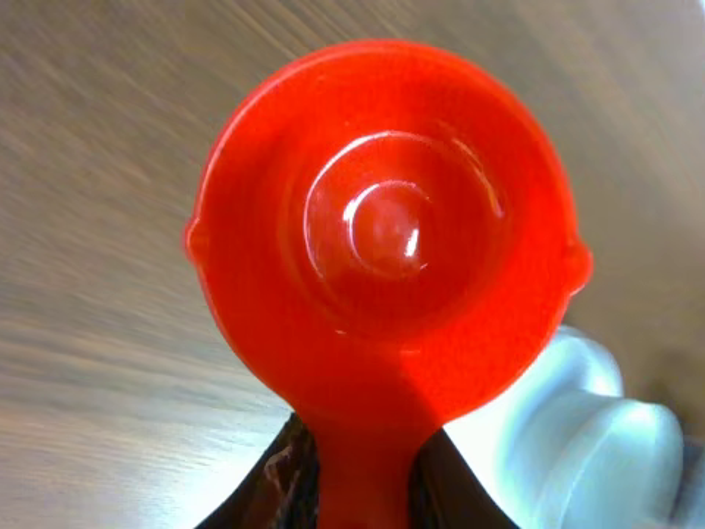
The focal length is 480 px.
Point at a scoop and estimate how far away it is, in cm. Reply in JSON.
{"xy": [391, 256], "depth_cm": 9.7}
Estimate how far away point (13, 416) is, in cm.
17.6
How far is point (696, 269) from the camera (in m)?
0.45
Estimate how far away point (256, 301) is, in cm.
8.7
